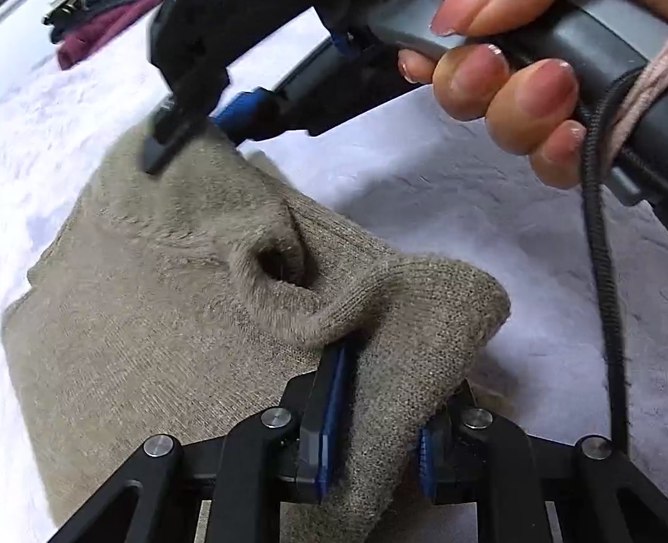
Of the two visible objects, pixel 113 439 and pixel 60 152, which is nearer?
pixel 113 439

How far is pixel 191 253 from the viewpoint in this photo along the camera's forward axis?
166mm

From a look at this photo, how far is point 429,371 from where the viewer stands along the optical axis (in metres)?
0.084

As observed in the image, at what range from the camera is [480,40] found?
0.242ft

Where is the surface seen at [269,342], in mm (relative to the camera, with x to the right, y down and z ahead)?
(-24, 27, 141)

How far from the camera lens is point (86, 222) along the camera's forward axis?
207 millimetres

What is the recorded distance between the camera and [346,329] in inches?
4.17

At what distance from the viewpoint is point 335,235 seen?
0.512ft

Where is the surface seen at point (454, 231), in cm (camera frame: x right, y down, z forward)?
(5.8, -1.9, 18.0)

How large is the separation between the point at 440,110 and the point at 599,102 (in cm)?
18.4

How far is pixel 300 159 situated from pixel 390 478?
209mm

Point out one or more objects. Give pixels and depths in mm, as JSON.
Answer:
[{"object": "lilac bed cover", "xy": [661, 317], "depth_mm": 121}, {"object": "beige knitted garment", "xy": [157, 317], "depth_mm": 164}]

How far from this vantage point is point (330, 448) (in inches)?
2.90

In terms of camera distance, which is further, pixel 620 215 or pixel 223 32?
pixel 620 215

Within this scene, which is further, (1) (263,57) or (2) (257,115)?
(1) (263,57)

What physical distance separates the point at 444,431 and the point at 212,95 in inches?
5.16

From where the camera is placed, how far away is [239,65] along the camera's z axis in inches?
13.10
